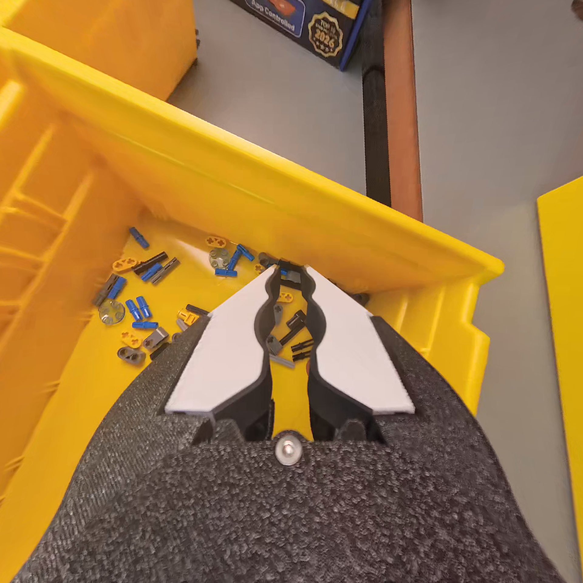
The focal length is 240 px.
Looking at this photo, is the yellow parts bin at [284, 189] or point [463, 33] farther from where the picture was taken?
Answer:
point [463, 33]
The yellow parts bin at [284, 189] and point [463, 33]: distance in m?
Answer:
0.200
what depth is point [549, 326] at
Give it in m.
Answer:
0.163
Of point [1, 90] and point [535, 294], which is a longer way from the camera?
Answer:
point [535, 294]
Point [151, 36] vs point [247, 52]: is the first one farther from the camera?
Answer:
nope
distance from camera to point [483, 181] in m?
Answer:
0.165
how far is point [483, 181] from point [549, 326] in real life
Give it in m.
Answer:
0.107
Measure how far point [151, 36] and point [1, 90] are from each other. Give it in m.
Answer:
0.100
